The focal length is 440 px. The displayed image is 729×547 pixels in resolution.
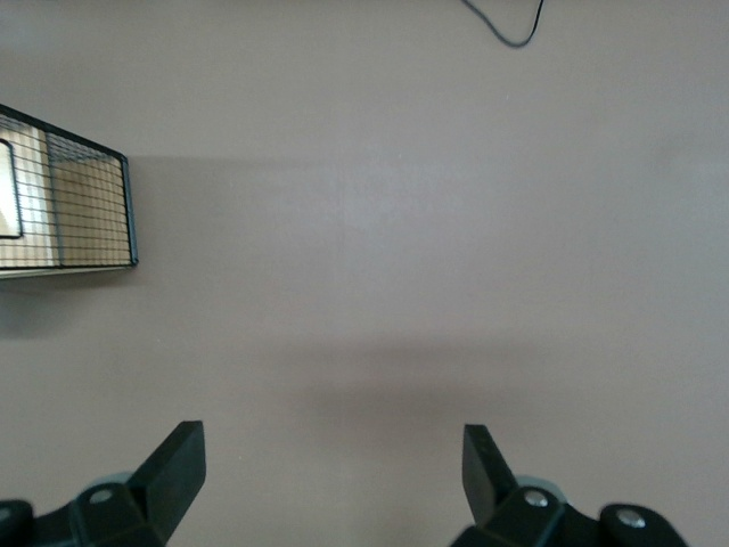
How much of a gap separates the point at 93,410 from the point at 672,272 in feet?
2.752

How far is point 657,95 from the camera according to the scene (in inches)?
23.01

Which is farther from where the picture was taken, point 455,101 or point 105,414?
point 105,414

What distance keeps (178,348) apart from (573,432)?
22.40 inches

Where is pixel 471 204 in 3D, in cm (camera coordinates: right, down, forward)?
(14.1, -9.6, 60.1)

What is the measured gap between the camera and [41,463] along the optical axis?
0.643m

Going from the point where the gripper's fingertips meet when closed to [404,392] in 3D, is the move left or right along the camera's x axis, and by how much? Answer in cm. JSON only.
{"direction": "right", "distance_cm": 6.3}

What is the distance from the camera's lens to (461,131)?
597 mm

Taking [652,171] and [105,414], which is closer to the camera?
[652,171]

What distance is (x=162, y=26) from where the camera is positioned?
1.989 feet

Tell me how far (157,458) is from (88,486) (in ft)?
2.218

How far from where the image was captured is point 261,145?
1.998 feet

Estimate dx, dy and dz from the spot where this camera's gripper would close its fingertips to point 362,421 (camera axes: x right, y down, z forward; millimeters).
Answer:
(4, 146, 457)

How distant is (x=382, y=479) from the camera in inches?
24.55

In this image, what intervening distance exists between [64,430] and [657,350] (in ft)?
2.797

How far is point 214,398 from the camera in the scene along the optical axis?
24.73 inches

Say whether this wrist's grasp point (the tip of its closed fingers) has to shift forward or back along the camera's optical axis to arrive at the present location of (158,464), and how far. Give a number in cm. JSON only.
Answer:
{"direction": "back", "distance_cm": 4.3}

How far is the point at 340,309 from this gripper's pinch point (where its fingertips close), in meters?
0.452

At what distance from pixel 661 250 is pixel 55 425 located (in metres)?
0.895

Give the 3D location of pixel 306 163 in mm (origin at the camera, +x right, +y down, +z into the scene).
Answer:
(-83, -154, 608)

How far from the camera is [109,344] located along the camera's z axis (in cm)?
63.1

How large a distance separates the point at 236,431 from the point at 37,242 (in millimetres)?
348

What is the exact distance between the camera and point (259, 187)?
612 mm

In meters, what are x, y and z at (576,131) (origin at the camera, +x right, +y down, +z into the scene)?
(0.283, -0.194, 0.591)
